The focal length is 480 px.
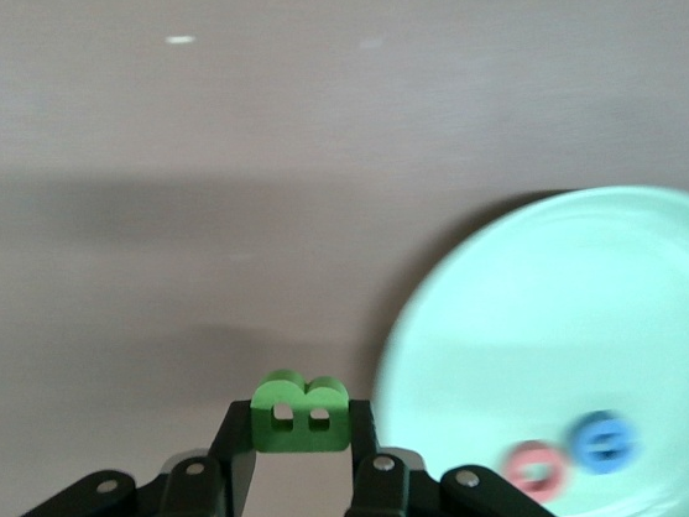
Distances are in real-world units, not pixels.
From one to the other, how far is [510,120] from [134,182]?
0.171 meters

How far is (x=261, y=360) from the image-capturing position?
232 mm

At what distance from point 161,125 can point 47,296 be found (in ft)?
0.318

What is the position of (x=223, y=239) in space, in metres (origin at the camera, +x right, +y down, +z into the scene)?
(-0.056, -0.009, 0.219)

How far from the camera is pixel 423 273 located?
0.746 ft

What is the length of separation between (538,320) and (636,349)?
0.175 feet

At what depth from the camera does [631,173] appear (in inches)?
8.82

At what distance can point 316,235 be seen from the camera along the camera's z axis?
0.725ft

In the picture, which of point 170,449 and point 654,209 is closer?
point 654,209

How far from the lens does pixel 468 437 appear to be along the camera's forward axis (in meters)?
0.242

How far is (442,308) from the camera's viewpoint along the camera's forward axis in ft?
0.725

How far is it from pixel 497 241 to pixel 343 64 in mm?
103

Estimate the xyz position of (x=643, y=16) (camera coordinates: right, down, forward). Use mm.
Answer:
(131, -106, 210)

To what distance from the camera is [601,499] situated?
0.831 feet

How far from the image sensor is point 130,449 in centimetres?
23.8

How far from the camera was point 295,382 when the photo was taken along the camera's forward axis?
0.146m

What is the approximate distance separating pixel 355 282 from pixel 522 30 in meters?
0.134

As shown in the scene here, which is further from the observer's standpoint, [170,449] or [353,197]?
[170,449]

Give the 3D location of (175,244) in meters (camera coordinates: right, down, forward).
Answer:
(-0.078, -0.007, 0.218)

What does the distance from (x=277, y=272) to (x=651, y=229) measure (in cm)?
17.3
